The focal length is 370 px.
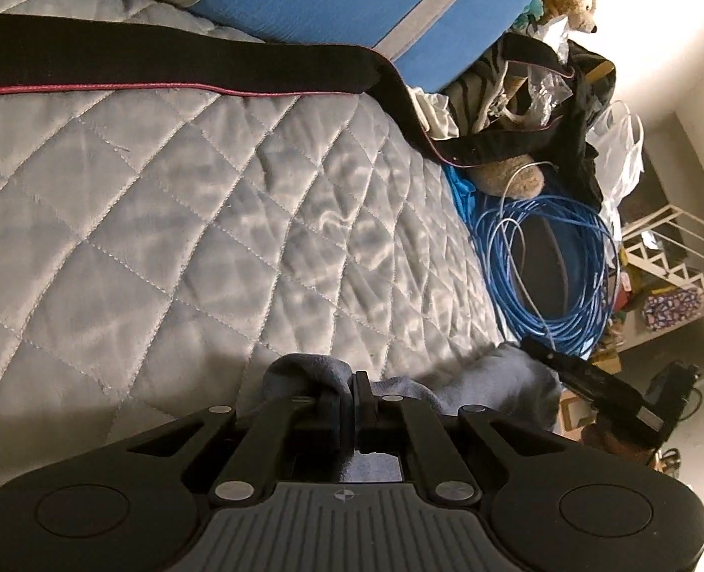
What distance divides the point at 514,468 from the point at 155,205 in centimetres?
16.2

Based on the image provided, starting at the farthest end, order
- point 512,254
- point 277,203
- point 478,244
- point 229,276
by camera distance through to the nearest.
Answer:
point 512,254
point 478,244
point 277,203
point 229,276

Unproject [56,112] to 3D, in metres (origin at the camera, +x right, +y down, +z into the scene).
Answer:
(-0.128, -0.076, 0.109)

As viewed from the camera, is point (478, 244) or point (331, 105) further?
point (478, 244)

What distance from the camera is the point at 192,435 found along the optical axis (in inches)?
3.21

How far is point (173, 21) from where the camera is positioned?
0.176 meters

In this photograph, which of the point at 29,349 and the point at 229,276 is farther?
the point at 229,276

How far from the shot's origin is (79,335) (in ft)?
0.328

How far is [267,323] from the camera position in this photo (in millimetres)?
170

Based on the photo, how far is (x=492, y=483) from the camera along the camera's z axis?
0.067m

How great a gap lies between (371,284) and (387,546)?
20.8 centimetres

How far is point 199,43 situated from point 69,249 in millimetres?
156

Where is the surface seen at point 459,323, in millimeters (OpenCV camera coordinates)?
(103, 36, 343)

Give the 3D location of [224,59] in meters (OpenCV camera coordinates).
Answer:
(-0.081, -0.145, 0.196)

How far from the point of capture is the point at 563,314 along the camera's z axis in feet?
1.841

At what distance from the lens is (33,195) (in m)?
0.097

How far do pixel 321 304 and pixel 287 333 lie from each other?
3.4cm

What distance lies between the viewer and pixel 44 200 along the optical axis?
0.101 meters

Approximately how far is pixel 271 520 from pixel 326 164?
9.49 inches

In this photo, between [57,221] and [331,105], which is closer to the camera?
[57,221]

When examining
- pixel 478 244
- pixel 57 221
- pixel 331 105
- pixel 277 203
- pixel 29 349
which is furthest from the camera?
pixel 478 244

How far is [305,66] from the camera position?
246 mm

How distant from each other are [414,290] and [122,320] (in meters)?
0.219
